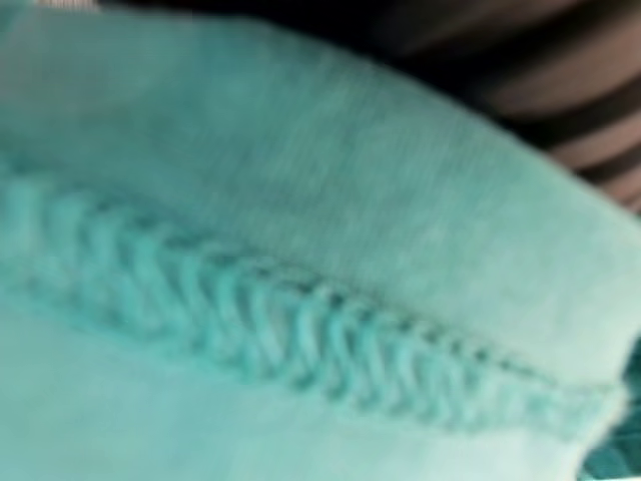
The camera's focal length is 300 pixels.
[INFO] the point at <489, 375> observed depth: 6.0 centimeters
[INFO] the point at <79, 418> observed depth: 5.0 centimeters
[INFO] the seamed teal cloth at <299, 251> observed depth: 5.8 centimeters
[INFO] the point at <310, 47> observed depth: 6.0 centimeters
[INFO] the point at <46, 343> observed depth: 5.0 centimeters
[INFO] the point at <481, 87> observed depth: 7.3 centimeters
